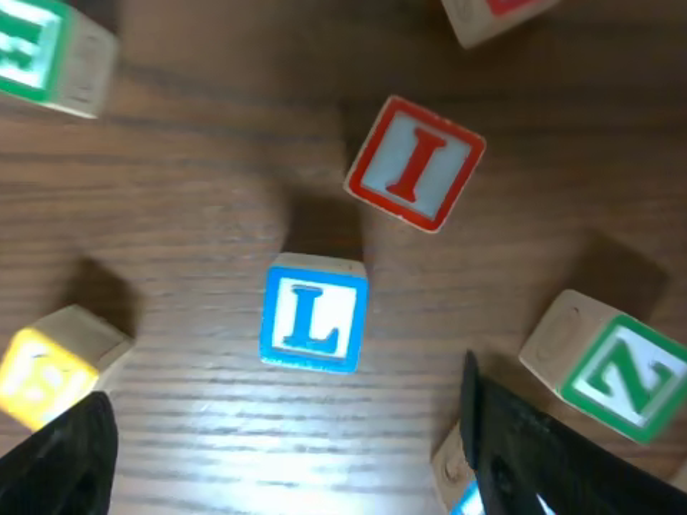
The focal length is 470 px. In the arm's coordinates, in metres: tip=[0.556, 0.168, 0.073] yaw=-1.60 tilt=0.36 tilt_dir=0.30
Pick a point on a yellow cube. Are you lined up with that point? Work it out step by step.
Yellow cube: at (65, 356)
Spot straight below the gripper: (297, 357)
Offset right in the picture ≈ -0.076 m
Offset up in the picture ≈ -0.003 m
Picture right, in the arm's axes = (cos(yaw), sin(yaw)) = (cos(-1.60), sin(-1.60)) = (-0.029, -1.000)
Picture up, in the arm's axes = (-sin(yaw), cos(yaw)) = (1.000, -0.029)
Move = offset right * picture right + offset up * picture up = -0.076 * (-0.029, -1.000) + (-0.003) * (1.000, -0.029) = (-0.001, 0.076) m
Goal = tip + move = (0.556, 0.168) + (-0.001, 0.076) = (0.555, 0.244) m
Length of the move = sqrt((-0.001)^2 + 0.076^2) = 0.076 m
Lined up (within 0.02 m)? 0.076 >= 0.02, so no
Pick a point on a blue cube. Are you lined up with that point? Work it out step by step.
Blue cube: at (317, 295)
Spot straight below the gripper: (297, 357)
Offset right in the picture ≈ 0.005 m
Offset up in the picture ≈ 0.019 m
Picture right, in the arm's axes = (cos(yaw), sin(yaw)) = (cos(-1.60), sin(-1.60)) = (-0.029, -1.000)
Picture up, in the arm's axes = (-sin(yaw), cos(yaw)) = (1.000, -0.029)
Move = offset right * picture right + offset up * picture up = 0.005 * (-0.029, -1.000) + 0.019 * (1.000, -0.029) = (0.019, -0.006) m
Goal = tip + move = (0.556, 0.168) + (0.019, -0.006) = (0.575, 0.162) m
Length of the move = sqrt(0.019^2 + (-0.006)^2) = 0.01992 m
Lined up (within 0.02 m)? 0.01992 < 0.02, so yes
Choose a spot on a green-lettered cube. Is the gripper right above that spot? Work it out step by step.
Green-lettered cube: at (43, 52)
Spot straight below the gripper: (297, 357)
Offset right in the picture ≈ -0.076 m
Offset up in the picture ≈ 0.091 m
Picture right, in the arm's axes = (cos(yaw), sin(yaw)) = (cos(-1.60), sin(-1.60)) = (-0.029, -1.000)
Picture up, in the arm's axes = (-sin(yaw), cos(yaw)) = (1.000, -0.029)
Move = offset right * picture right + offset up * picture up = -0.076 * (-0.029, -1.000) + 0.091 * (1.000, -0.029) = (0.093, 0.073) m
Goal = tip + move = (0.556, 0.168) + (0.093, 0.073) = (0.649, 0.241) m
Length of the move = sqrt(0.093^2 + 0.073^2) = 0.118 m
Lined up (within 0.02 m)? 0.118 >= 0.02, so no
